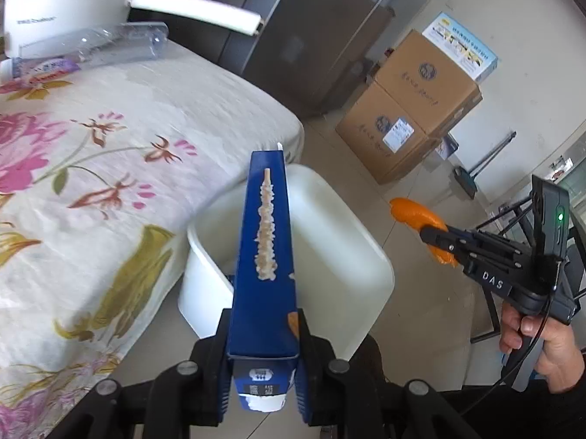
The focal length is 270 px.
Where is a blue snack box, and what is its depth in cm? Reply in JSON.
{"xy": [262, 340], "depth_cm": 8.8}
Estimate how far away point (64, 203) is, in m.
0.152
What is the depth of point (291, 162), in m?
0.371
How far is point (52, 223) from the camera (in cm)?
14.2
